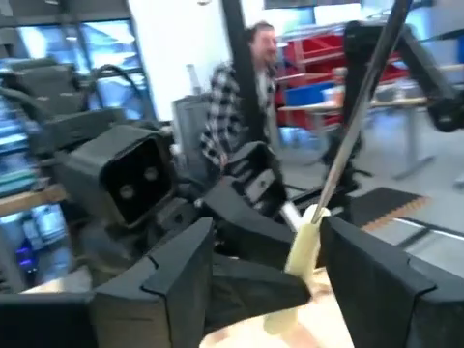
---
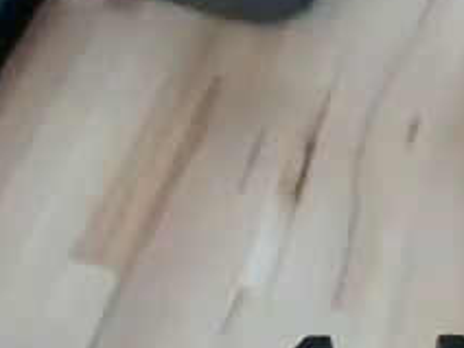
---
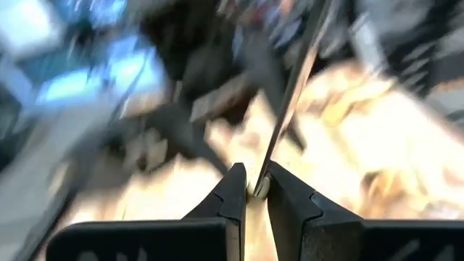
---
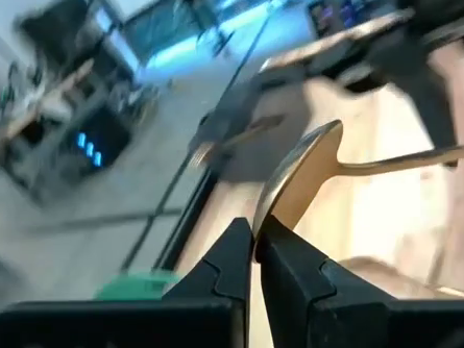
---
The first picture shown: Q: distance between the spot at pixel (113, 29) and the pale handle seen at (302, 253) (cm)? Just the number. 468
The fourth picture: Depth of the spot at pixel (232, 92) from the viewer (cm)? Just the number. 61
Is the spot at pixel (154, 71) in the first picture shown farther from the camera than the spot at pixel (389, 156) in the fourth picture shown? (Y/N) Y
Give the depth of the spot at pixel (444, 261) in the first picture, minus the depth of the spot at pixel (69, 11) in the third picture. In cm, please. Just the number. -141
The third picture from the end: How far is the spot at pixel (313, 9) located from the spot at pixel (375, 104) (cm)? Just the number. 6
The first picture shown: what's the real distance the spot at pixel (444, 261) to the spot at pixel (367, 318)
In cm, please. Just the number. 194
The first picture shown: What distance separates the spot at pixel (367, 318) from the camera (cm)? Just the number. 7
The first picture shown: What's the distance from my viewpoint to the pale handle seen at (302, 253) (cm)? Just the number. 13
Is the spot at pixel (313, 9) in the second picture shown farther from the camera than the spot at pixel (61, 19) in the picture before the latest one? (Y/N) N
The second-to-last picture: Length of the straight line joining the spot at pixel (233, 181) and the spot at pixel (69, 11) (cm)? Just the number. 397
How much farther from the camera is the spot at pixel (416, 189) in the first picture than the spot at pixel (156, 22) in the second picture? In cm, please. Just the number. 226
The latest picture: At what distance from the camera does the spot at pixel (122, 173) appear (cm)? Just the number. 311
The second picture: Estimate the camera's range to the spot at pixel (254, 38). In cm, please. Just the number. 30
